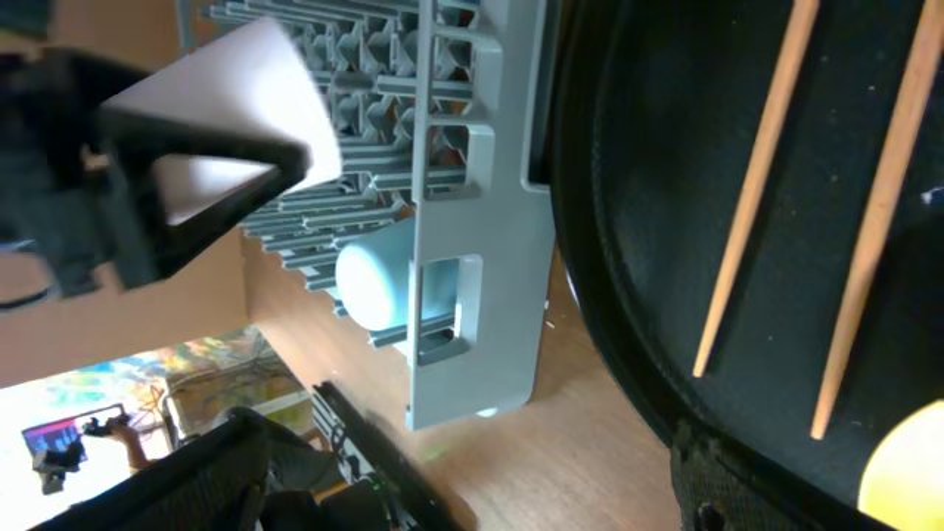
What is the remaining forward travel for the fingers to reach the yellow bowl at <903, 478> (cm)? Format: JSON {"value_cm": 4.2}
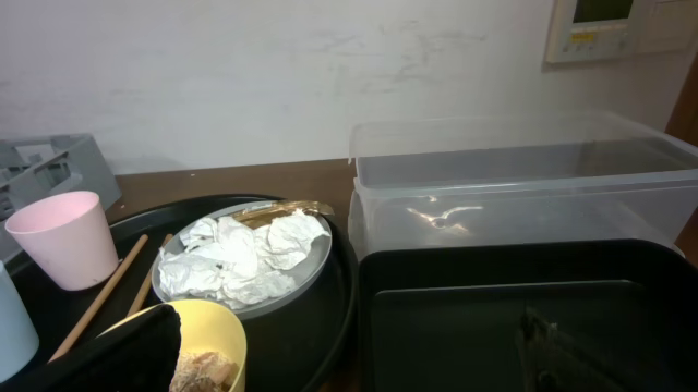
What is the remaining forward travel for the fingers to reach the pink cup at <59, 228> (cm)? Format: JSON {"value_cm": 20.6}
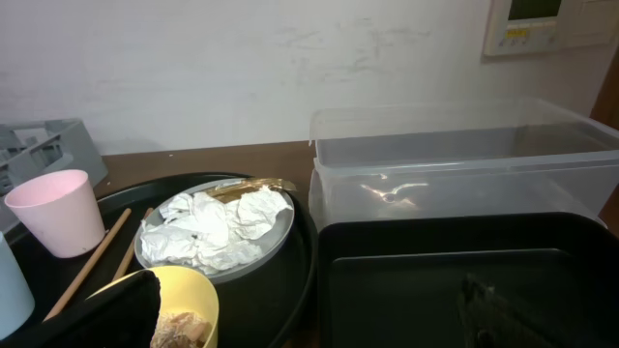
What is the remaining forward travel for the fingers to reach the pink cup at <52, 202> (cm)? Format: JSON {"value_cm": 20.6}
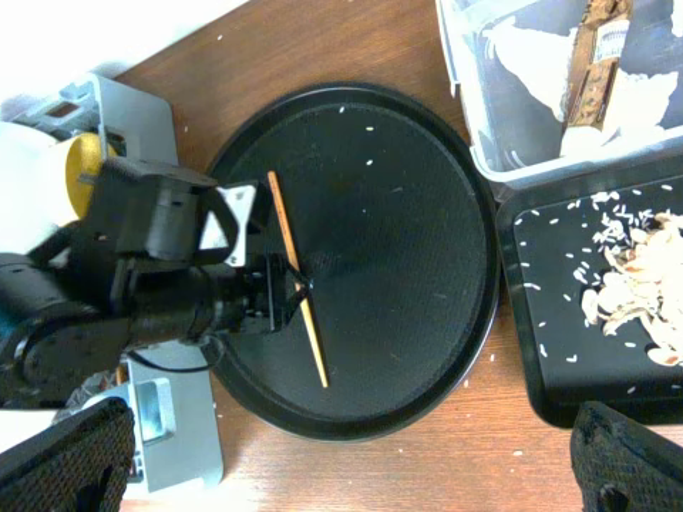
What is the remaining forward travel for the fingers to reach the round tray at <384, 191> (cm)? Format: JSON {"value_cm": 37.3}
